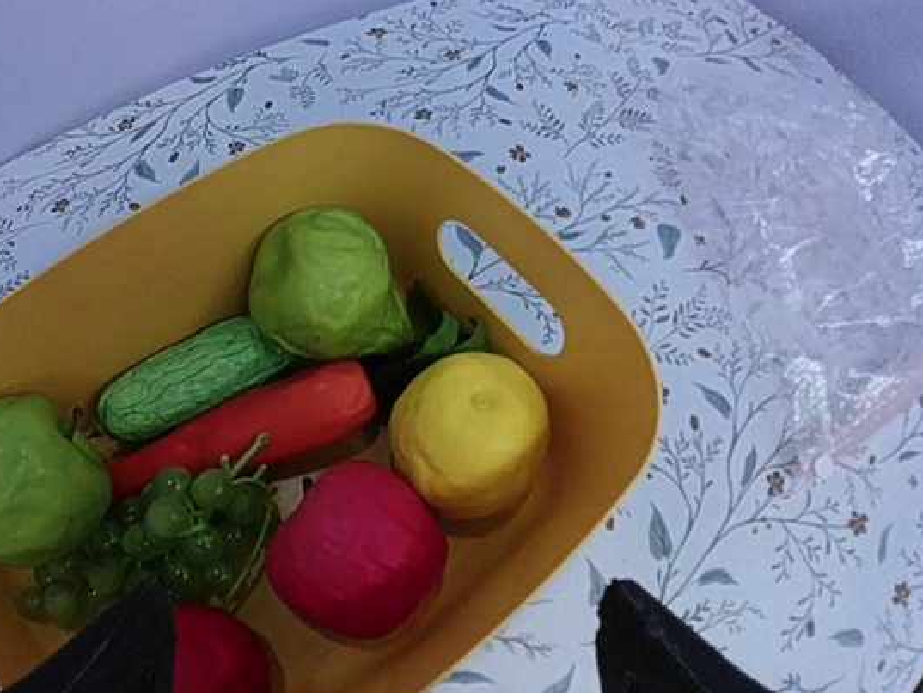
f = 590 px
[request] The food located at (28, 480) stays where it is. Does the yellow round fruit located at (470, 418) need to be moved left or right to reach it?
[reply] Left
[request] The yellow round fruit located at (470, 418) is the destination. Which way should the magenta-red fruit located at (222, 661) be pushed: left or right?
[reply] Right
[request] what vertical direction in the picture gets the gripper closer to the magenta-red fruit located at (222, 661), down or up?
[reply] Down
[request] Judging by the image, which way, down or up, should the food go to reach the magenta-red fruit located at (222, 661)?
[reply] Down
